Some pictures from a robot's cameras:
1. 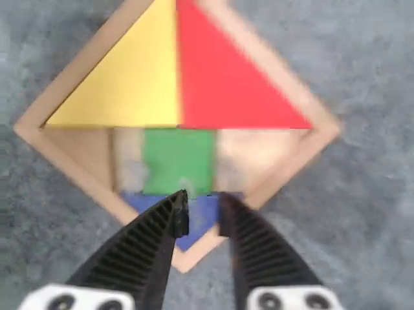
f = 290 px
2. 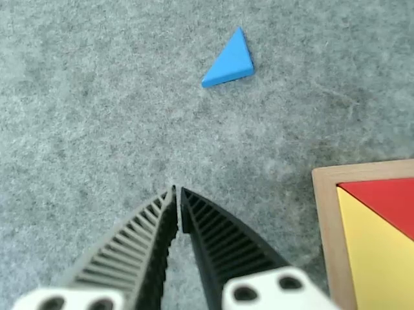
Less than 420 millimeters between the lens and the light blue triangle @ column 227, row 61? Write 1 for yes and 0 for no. 1
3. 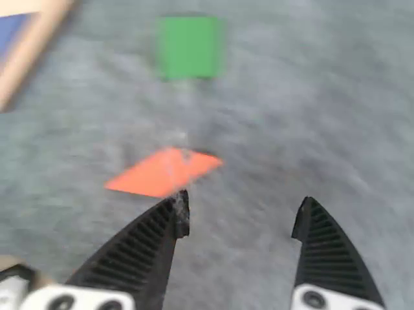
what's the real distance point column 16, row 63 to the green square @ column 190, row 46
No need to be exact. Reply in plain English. Straight-line distance, point column 16, row 63 to the green square @ column 190, row 46: 98 millimeters.
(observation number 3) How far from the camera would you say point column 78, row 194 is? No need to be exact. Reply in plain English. Point column 78, row 194 appears at a camera distance of 191 millimeters.
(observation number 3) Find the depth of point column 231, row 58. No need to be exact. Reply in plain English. As far as I can tell, point column 231, row 58 is 187 millimeters from the camera.
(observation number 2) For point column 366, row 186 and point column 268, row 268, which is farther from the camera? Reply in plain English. Of point column 366, row 186 and point column 268, row 268, the one with the larger depth is point column 366, row 186.
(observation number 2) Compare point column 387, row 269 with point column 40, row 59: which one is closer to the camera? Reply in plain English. The nearer to the camera, of point column 387, row 269 and point column 40, row 59, is point column 387, row 269.
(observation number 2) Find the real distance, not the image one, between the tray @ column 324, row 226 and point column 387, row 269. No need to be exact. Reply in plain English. Measured point to point, the tray @ column 324, row 226 and point column 387, row 269 are 33 millimeters apart.
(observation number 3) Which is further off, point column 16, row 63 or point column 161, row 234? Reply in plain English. Ranking point column 16, row 63 and point column 161, row 234 by depth, the farther comes out as point column 16, row 63.
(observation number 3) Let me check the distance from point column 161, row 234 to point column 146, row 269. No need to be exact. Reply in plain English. The distance of point column 161, row 234 from point column 146, row 269 is about 17 millimeters.
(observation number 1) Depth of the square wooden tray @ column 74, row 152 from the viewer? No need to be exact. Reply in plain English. The range from the camera to the square wooden tray @ column 74, row 152 is 152 millimeters.
